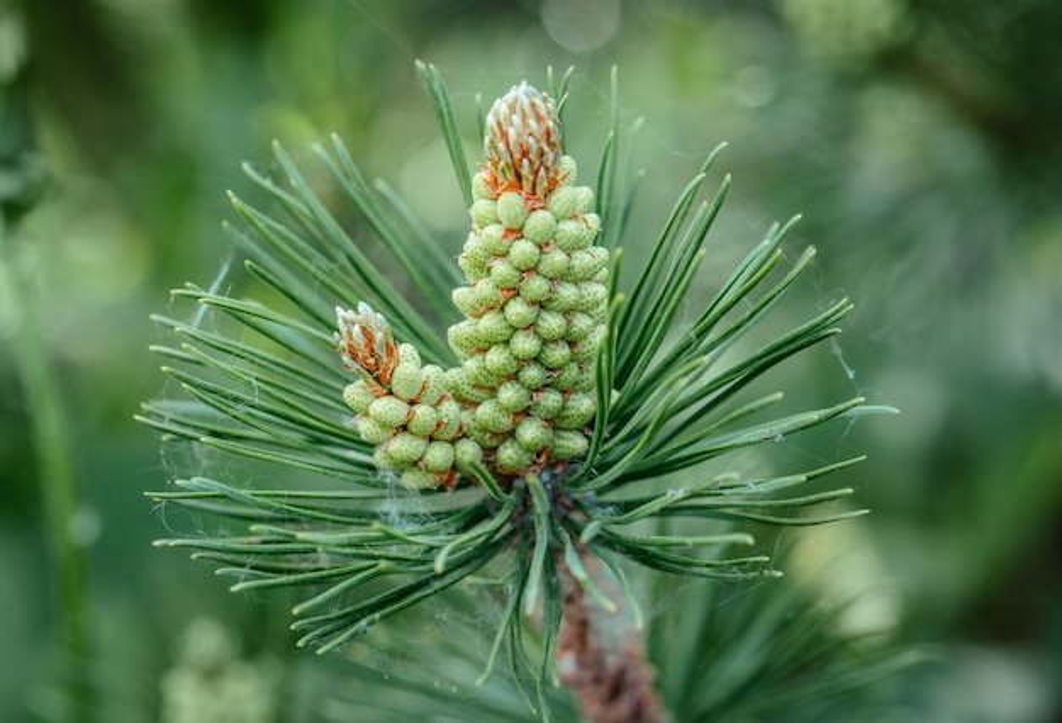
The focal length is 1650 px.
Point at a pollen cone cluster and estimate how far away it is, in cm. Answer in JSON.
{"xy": [499, 325], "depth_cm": 23.1}
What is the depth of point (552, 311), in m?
0.231
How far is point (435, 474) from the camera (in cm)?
23.6
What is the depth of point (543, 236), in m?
0.227
